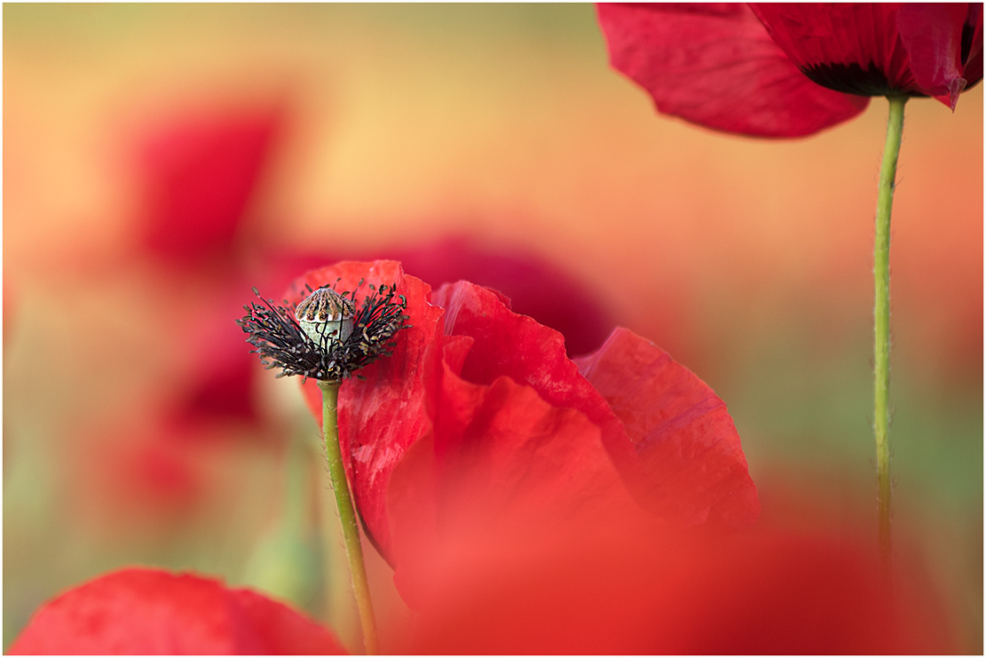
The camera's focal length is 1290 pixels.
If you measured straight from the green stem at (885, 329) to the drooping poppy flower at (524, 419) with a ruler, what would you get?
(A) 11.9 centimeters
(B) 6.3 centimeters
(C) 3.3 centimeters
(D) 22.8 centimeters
B
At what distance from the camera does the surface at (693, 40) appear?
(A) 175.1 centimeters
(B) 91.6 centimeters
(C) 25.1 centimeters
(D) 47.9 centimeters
C
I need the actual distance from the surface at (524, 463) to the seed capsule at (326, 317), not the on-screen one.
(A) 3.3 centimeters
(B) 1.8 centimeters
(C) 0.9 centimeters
A
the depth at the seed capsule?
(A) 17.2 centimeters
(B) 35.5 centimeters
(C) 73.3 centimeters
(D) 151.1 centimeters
A
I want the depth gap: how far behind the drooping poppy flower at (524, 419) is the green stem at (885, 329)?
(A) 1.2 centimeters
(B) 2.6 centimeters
B
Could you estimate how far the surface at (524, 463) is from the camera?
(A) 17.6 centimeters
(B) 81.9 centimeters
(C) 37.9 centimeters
A
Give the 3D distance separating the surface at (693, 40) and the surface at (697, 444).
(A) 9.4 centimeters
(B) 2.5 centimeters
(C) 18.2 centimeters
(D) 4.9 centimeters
A
